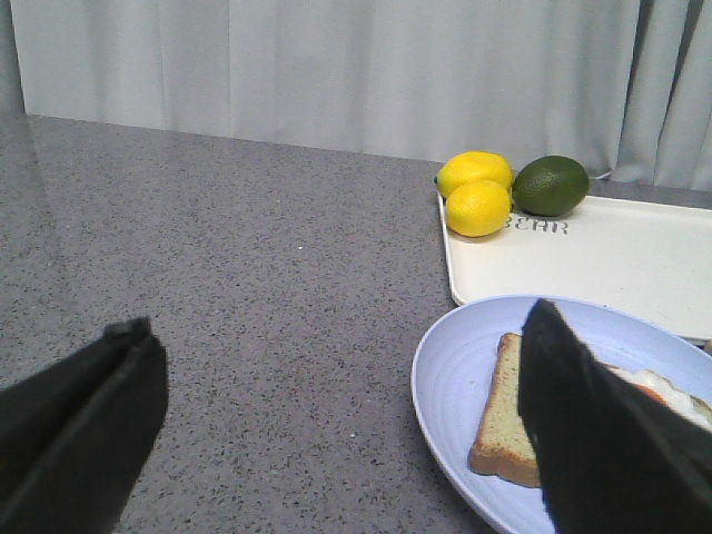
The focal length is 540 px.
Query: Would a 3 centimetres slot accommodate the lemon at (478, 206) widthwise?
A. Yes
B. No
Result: B
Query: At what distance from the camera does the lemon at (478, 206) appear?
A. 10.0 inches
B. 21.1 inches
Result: B
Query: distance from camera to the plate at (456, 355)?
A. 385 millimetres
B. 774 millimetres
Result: A
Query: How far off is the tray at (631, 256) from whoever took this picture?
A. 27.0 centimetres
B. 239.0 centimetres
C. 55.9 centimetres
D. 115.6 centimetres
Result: C
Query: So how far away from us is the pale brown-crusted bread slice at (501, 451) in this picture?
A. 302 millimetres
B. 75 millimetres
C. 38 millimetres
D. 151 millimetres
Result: A
